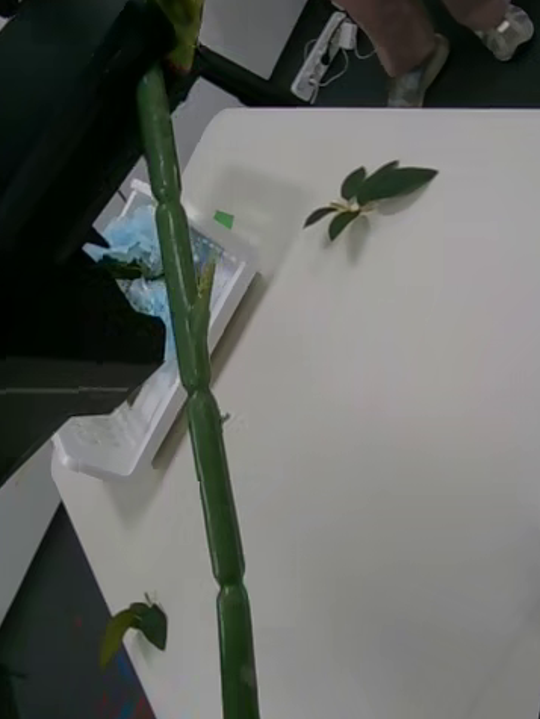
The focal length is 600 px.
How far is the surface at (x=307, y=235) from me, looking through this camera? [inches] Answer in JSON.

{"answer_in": 29.0}

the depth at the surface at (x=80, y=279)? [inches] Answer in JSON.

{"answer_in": 5.7}

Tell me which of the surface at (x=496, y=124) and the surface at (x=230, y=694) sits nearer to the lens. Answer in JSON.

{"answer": "surface at (x=230, y=694)"}

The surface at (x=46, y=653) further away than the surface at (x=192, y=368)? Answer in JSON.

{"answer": true}

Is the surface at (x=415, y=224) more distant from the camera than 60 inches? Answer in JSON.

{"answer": false}

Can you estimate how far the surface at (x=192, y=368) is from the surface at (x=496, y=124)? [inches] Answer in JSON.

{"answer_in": 22.1}

